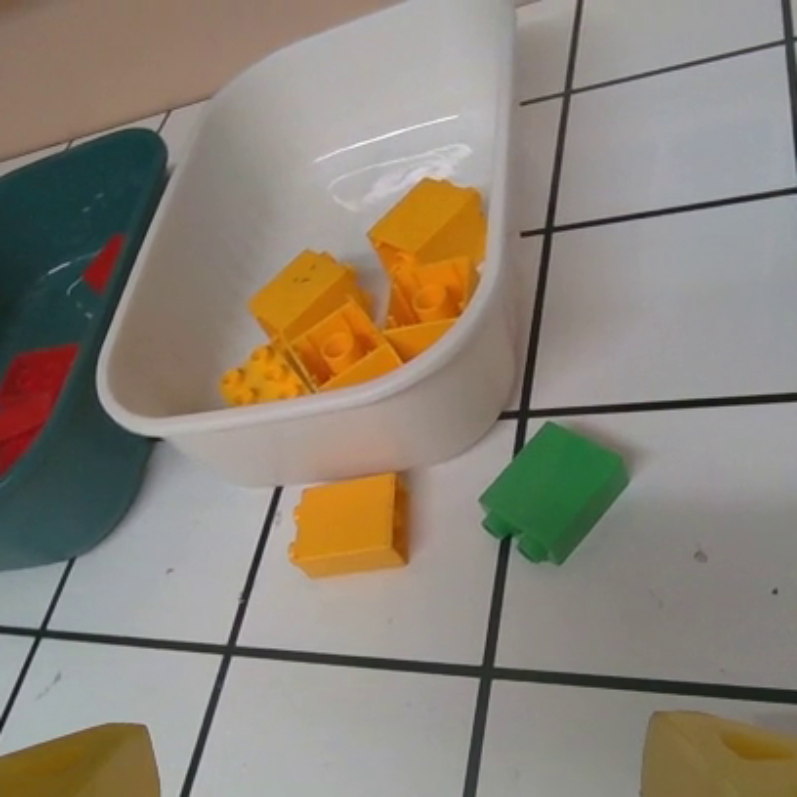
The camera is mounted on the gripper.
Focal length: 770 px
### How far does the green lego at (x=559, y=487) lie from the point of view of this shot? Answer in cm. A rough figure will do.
roughly 25 centimetres

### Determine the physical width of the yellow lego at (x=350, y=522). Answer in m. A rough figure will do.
roughly 0.04 metres

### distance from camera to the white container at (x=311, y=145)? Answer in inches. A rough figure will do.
roughly 16 inches

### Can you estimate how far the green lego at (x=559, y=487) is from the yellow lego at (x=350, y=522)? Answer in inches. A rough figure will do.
roughly 3 inches

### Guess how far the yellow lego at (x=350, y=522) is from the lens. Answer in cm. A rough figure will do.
roughly 28 centimetres

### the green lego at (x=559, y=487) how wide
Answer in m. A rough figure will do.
roughly 0.03 metres

